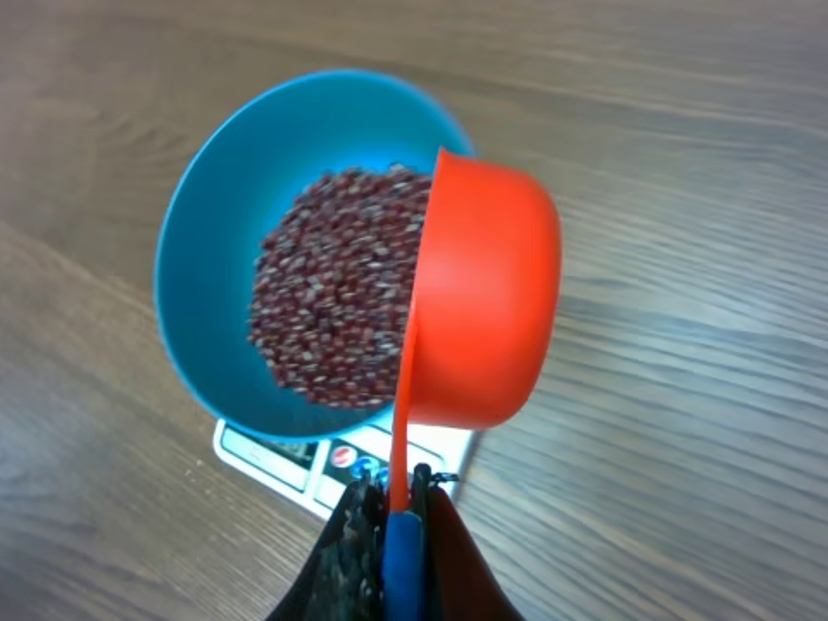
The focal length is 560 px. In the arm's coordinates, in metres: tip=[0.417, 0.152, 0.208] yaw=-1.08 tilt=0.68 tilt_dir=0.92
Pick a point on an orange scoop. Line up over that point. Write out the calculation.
Orange scoop: at (489, 257)
Where the gripper would land: (546, 445)
Offset right in the image ≈ 0.012 m (measured in the arm's xy plane; from this camera angle, the point appears left of the landing spot)
Offset up in the image ≈ 0.046 m
Image right, in the arm's axes = (cos(yaw), sin(yaw)) = (cos(-1.08), sin(-1.08)) = (0.471, -0.882)
Image up, in the arm's axes = (-sin(yaw), cos(yaw)) = (0.882, 0.471)
Move = offset right × image right + offset up × image up = 0.012 × (0.471, -0.882) + 0.046 × (0.882, 0.471) = (0.046, 0.011) m
Target = tip + move = (0.417, 0.152) + (0.046, 0.011) = (0.463, 0.163) m
Distance to move = √(0.046² + 0.011²) = 0.047 m
Lined up before the move (within 0.02 m)? 0.047 ≥ 0.02, so no
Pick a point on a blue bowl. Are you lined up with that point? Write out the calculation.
Blue bowl: at (338, 119)
Where the gripper would land: (546, 445)
Offset right in the image ≈ -0.089 m
Offset up in the image ≈ 0.162 m
Image right, in the arm's axes = (cos(yaw), sin(yaw)) = (cos(-1.08), sin(-1.08)) = (0.471, -0.882)
Image up, in the arm's axes = (-sin(yaw), cos(yaw)) = (0.882, 0.471)
Move = offset right × image right + offset up × image up = -0.089 × (0.471, -0.882) + 0.162 × (0.882, 0.471) = (0.101, 0.155) m
Target = tip + move = (0.417, 0.152) + (0.101, 0.155) = (0.518, 0.307) m
Distance to move = √(0.101² + 0.155²) = 0.185 m
Lined up (within 0.02 m)? 0.185 ≥ 0.02, so no
